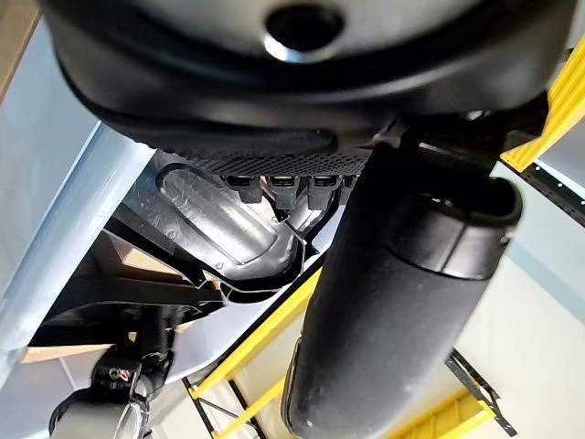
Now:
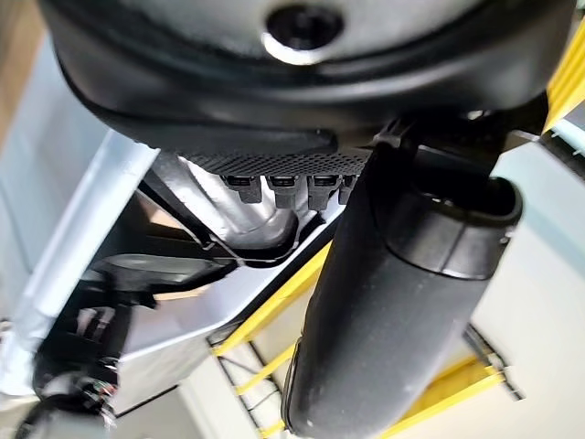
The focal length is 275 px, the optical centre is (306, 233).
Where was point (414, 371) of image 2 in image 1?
on the gripper
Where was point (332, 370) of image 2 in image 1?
on the gripper
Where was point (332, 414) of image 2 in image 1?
moved
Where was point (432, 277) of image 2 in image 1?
on the gripper
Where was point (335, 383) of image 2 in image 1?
moved
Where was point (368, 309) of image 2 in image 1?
on the gripper
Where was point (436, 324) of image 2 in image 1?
on the gripper
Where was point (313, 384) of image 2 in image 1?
on the gripper
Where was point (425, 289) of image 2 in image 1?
on the gripper
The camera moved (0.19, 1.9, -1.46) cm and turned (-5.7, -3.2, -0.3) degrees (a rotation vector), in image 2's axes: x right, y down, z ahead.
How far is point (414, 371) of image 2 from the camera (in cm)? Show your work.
Match in image 1: it moves with the camera, so can't triangulate
Depth by eye ≈ 7.3 cm
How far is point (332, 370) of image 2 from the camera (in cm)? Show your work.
Match in image 1: it moves with the camera, so can't triangulate
Depth by eye ≈ 7.6 cm
